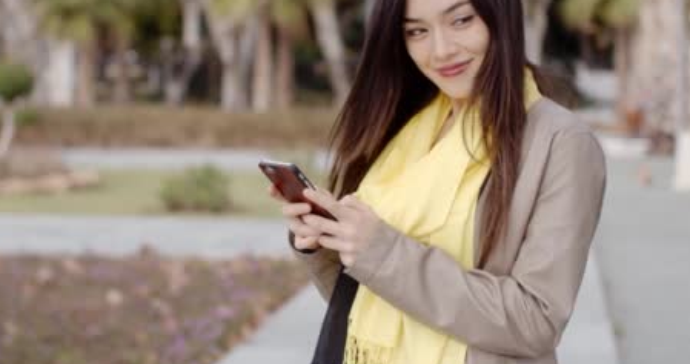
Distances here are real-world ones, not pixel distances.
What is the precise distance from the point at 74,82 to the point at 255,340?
162 ft

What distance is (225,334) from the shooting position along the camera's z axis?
24.6 feet

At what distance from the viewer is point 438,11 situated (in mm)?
2116

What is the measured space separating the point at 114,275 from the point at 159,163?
15.7 meters

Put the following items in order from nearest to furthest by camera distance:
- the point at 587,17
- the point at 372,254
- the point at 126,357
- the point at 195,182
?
1. the point at 372,254
2. the point at 126,357
3. the point at 195,182
4. the point at 587,17

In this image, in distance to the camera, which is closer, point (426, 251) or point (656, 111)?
point (426, 251)

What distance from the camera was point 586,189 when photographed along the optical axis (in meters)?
2.06

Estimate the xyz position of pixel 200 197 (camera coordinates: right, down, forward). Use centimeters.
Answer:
(-163, 17, 1475)

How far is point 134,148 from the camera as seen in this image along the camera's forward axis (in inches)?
1270

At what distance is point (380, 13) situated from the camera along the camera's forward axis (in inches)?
86.2

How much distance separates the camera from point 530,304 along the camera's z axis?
2.04 metres

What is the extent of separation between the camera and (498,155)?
2.08 metres

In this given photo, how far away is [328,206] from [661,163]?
22741 millimetres

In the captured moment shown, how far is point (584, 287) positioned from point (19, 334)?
3623 mm

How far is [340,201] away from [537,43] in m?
36.8

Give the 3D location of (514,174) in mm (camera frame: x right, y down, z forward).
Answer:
(269, -12, 2072)

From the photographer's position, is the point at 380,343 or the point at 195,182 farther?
the point at 195,182

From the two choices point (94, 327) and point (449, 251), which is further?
point (94, 327)

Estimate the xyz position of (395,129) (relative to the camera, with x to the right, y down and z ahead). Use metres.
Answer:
(0.09, -0.09, 2.36)

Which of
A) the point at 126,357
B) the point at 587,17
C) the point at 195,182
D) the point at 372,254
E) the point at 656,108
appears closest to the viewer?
the point at 372,254

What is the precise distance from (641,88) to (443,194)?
1127 inches

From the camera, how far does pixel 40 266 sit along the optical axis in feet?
33.4

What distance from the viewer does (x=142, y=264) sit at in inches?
405
